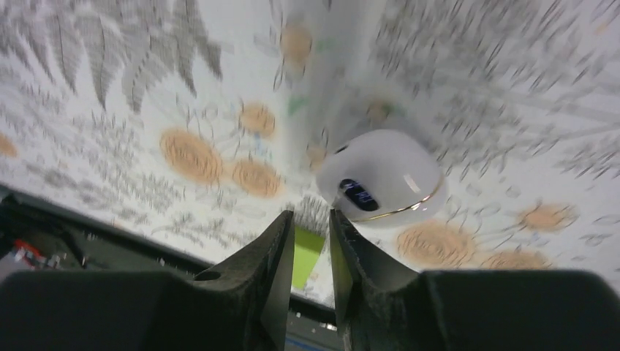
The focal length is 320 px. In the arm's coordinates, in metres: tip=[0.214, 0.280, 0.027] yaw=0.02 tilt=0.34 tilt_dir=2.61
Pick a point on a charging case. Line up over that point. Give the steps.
Charging case: pixel (381, 176)
Spot straight below the gripper: (324, 185)
Gap right in the picture ~ 0.029 m
Gap up in the picture ~ 0.028 m
Picture right, in the arm's axes = (cos(yaw), sin(yaw)) = (cos(0.02), sin(0.02)) = (1.000, 0.020)
Picture up, in the arm's axes = (-sin(yaw), cos(yaw)) = (-0.020, 1.000)
Move = gap right * picture right + gap up * picture up = 0.029 * (1.000, 0.020) + 0.028 * (-0.020, 1.000) = (0.028, 0.029) m
New position = tip + move = (0.214, 0.280) + (0.028, 0.029) = (0.242, 0.309) m
Length of the move = sqrt(0.028**2 + 0.029**2) = 0.040 m
Lined up before moving (within 0.02 m)? 0.040 >= 0.02, so no
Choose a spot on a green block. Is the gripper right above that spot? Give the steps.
Green block: pixel (305, 252)
Spot straight below the gripper: (324, 185)
Gap right in the picture ~ -0.008 m
Gap up in the picture ~ -0.046 m
Picture right, in the arm's axes = (cos(yaw), sin(yaw)) = (cos(0.02), sin(0.02)) = (1.000, 0.020)
Picture up, in the arm's axes = (-sin(yaw), cos(yaw)) = (-0.020, 1.000)
Move = gap right * picture right + gap up * picture up = -0.008 * (1.000, 0.020) + (-0.046) * (-0.020, 1.000) = (-0.007, -0.046) m
New position = tip + move = (0.214, 0.280) + (-0.007, -0.046) = (0.207, 0.234) m
Length of the move = sqrt((-0.007)**2 + (-0.046)**2) = 0.047 m
Lined up (within 0.02 m)? 0.047 >= 0.02, so no
